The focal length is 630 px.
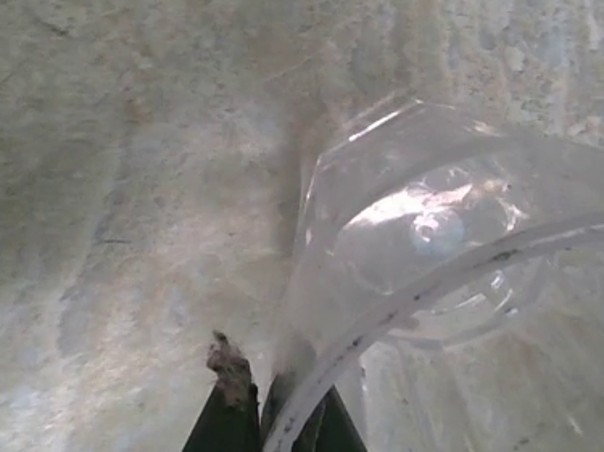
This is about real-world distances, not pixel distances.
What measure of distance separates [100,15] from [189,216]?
49mm

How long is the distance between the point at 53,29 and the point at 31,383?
0.257ft

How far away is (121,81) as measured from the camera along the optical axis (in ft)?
0.442

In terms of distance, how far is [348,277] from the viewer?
155mm

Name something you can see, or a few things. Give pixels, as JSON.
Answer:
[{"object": "clear glass cup", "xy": [472, 267]}]

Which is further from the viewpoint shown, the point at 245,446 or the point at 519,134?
the point at 519,134

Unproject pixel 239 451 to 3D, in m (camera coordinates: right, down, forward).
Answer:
(-0.007, 0.024, 0.069)

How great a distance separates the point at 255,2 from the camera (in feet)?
0.469

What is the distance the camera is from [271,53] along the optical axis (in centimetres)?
14.7

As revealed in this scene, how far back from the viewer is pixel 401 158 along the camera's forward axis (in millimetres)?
165

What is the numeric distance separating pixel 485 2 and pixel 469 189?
0.050 metres

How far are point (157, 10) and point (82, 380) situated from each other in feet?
0.282

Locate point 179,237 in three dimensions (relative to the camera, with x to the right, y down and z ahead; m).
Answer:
(-0.029, 0.003, 0.147)

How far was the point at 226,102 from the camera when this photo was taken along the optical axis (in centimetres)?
14.5

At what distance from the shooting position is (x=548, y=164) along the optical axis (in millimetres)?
183

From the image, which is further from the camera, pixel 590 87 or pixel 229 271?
pixel 590 87

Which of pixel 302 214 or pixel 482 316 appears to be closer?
pixel 302 214

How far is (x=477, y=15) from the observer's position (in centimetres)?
16.9
